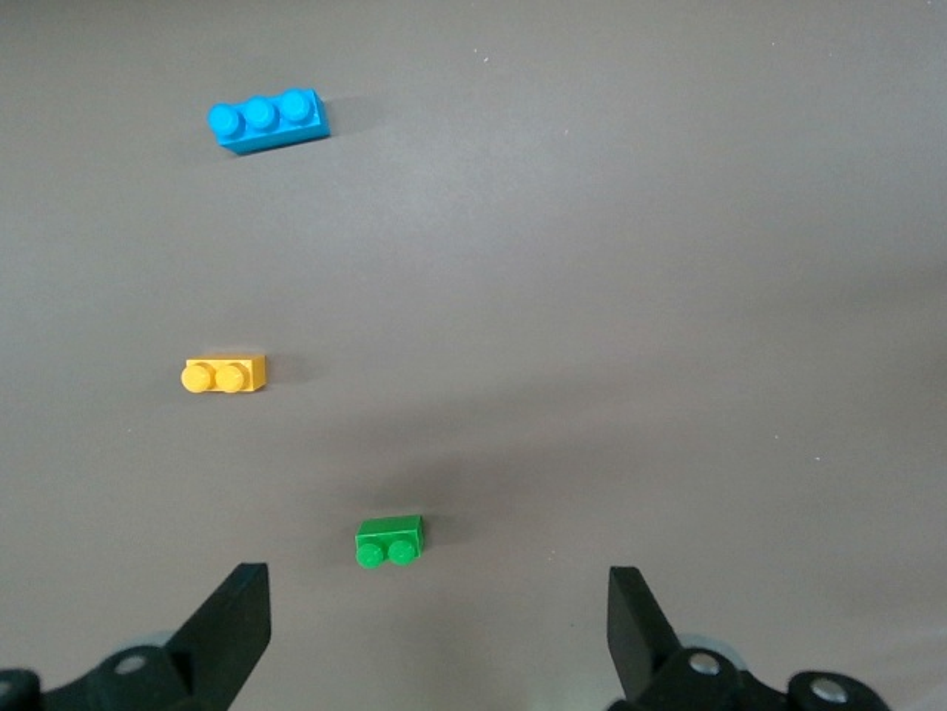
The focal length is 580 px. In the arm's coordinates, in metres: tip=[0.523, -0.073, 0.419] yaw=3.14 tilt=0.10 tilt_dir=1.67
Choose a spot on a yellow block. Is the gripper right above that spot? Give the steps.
Yellow block: pixel (212, 374)
Where the gripper would land: (463, 345)
Offset right in the picture ≈ -0.235 m
Offset up in the picture ≈ -0.014 m
Picture right, in the arm's axes = (cos(yaw), sin(yaw)) = (cos(3.14), sin(3.14)) = (-1.000, 0.002)
Picture up, in the arm's axes = (-sin(yaw), cos(yaw)) = (-0.002, -1.000)
Move = offset right × picture right + offset up × picture up = -0.235 × (-1.000, 0.002) + (-0.014) × (-0.002, -1.000) = (0.235, 0.014) m
New position = tip + move = (0.523, -0.073) + (0.235, 0.014) = (0.758, -0.059) m
Length of the move = √(0.235² + 0.014²) = 0.235 m
Lined up (within 0.02 m)? 0.235 ≥ 0.02, so no
